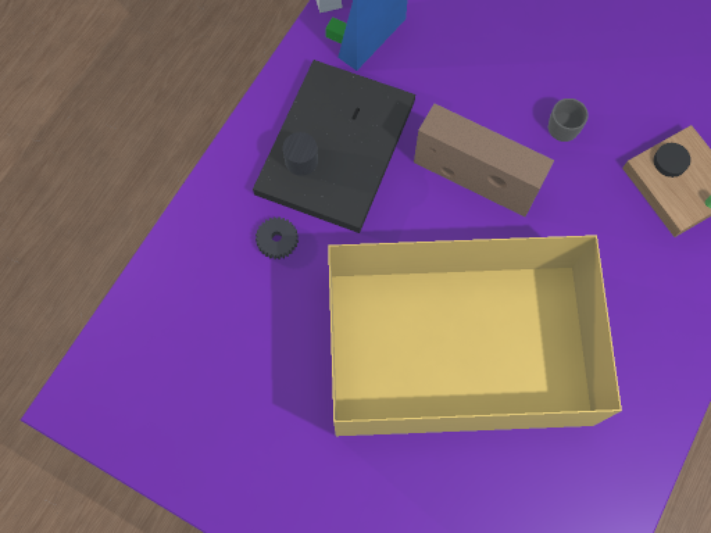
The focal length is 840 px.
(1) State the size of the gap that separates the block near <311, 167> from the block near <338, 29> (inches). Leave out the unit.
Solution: 2
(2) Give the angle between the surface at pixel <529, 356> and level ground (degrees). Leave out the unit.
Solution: 0
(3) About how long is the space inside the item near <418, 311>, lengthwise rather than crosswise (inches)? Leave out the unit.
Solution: 13
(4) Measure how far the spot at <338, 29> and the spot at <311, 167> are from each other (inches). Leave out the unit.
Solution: 9
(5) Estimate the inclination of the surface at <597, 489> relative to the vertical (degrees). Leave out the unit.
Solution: 90
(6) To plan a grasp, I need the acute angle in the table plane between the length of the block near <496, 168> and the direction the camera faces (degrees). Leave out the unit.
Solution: 61
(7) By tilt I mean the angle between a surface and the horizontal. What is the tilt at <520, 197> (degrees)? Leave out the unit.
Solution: 90
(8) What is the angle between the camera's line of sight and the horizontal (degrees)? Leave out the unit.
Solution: 71
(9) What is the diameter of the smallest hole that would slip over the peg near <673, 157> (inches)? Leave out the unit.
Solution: 2
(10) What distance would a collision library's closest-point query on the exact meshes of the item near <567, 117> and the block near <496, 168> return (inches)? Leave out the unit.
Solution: 3
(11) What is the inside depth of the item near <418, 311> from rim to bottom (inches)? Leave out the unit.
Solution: 5
